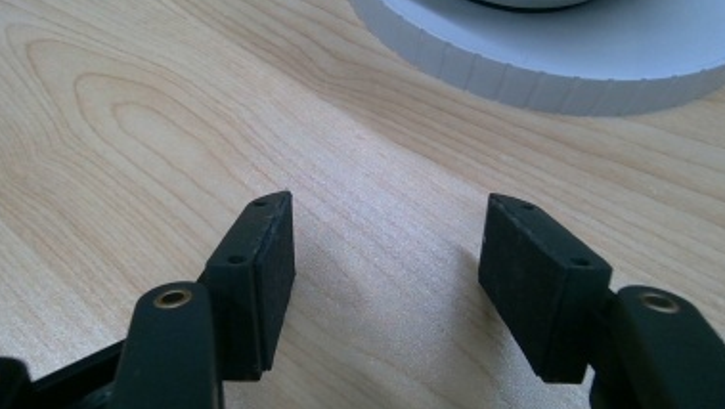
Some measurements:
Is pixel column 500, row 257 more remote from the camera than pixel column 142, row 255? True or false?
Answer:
False
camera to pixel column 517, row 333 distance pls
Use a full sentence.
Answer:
The camera sees pixel column 517, row 333 at a depth of 0.081 m.
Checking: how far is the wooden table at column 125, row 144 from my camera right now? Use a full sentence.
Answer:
In this image, the depth of the wooden table at column 125, row 144 is roughly 0.128 m.
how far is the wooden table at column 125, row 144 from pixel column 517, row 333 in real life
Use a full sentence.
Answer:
As the crow flies, pixel column 517, row 333 to the wooden table at column 125, row 144 is 0.122 m.
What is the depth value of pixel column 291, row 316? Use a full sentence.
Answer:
In camera coordinates, pixel column 291, row 316 has a depth of 0.101 m.
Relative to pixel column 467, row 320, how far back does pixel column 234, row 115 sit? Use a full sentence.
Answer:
The extra depth of pixel column 234, row 115 over pixel column 467, row 320 is 0.032 m.
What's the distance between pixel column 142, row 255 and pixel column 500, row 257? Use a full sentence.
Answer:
The distance separating pixel column 142, row 255 and pixel column 500, row 257 is roughly 0.090 m.
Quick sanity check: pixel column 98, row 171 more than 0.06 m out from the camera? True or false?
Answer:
True
